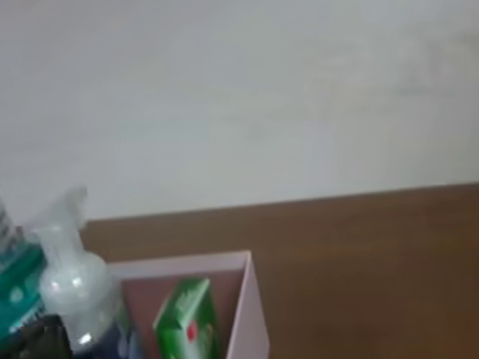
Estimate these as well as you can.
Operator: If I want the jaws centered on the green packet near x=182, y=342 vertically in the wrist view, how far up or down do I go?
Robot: down by 161 mm
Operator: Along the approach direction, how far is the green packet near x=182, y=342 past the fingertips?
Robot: around 161 mm
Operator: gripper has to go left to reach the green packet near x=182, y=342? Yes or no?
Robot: yes
